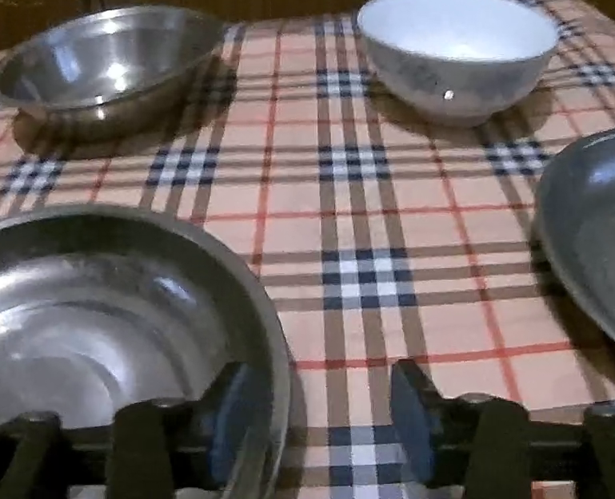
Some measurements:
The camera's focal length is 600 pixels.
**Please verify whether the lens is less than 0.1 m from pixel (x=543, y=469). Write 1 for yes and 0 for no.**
1

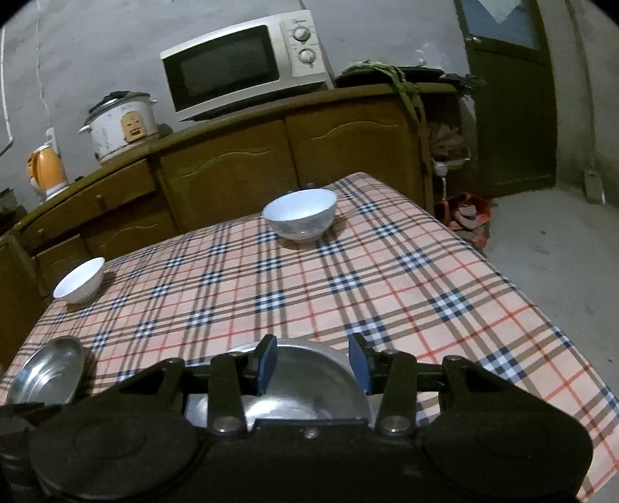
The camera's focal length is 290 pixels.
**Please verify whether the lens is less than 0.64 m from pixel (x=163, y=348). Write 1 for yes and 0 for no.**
1

